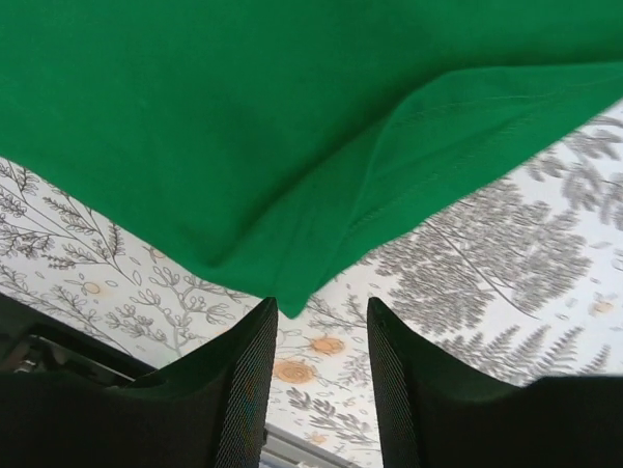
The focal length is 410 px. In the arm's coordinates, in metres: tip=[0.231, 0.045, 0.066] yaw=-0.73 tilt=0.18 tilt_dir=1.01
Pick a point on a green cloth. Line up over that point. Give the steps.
Green cloth: pixel (265, 139)
Where the gripper would land: (326, 220)
Gap right in the picture ≈ -0.025 m
Gap up in the picture ≈ 0.040 m
Picture right, in the arm's axes = (cos(yaw), sin(yaw)) = (cos(-0.73), sin(-0.73)) = (0.745, -0.667)
Picture up, in the arm's axes = (-sin(yaw), cos(yaw)) = (0.667, 0.745)
Move = gap right × picture right + gap up × picture up = -0.025 × (0.745, -0.667) + 0.040 × (0.667, 0.745) = (0.008, 0.046) m
Goal = tip + move = (0.231, 0.045) + (0.008, 0.046) = (0.239, 0.091) m
Distance to move = √(0.008² + 0.046²) = 0.047 m
Lined up before the move (within 0.02 m)? 0.047 ≥ 0.02, so no
